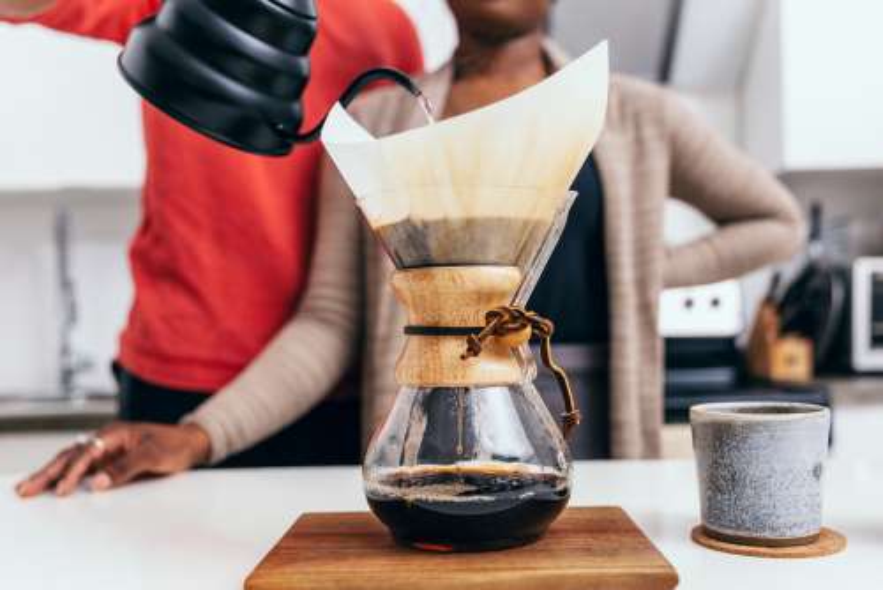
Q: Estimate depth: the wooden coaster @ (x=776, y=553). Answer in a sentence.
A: The z-distance from the camera to the wooden coaster @ (x=776, y=553) is 91.1 centimetres.
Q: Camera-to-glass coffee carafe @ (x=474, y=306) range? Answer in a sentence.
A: The distance from the camera to the glass coffee carafe @ (x=474, y=306) is 88.7 centimetres.
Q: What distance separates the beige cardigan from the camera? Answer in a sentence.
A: The beige cardigan is at a depth of 161.6 centimetres.
